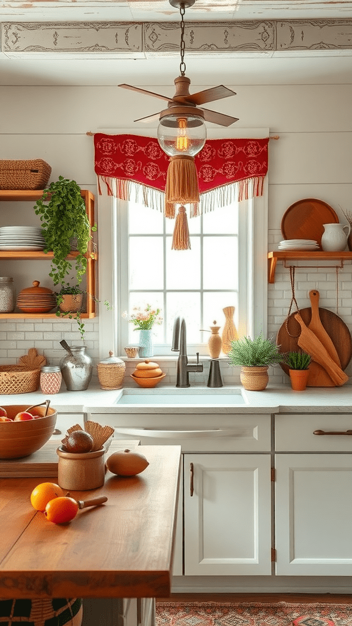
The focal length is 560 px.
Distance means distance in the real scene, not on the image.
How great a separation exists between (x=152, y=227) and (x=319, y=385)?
1.49 meters

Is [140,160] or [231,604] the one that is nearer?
[231,604]

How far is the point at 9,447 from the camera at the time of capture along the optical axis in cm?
177

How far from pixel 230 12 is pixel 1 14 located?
1.25m

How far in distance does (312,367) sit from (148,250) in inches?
51.7

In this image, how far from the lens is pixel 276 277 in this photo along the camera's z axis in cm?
361

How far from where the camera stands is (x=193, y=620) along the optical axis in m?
2.78

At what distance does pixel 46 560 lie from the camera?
119cm

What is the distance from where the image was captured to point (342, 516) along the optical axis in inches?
116

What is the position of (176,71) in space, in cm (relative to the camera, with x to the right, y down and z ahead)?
(1, -148, 344)

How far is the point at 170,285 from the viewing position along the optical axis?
12.3ft

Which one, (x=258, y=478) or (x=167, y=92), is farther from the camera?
(x=167, y=92)

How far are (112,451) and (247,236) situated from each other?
6.88 feet

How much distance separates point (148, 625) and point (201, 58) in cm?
286

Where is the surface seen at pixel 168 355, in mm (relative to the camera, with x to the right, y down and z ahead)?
(-47, 286, 3758)

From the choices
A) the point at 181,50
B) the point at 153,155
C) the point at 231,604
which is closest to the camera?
the point at 181,50

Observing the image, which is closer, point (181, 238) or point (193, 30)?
point (181, 238)

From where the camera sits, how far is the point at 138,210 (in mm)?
3729

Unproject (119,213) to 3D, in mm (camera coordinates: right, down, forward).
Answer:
(-373, -660, 3689)

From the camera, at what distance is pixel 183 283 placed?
3.77 m

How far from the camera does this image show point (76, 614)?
59.0 inches

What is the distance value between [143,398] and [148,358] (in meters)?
0.30

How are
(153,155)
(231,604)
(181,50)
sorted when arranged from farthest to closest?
(153,155), (231,604), (181,50)
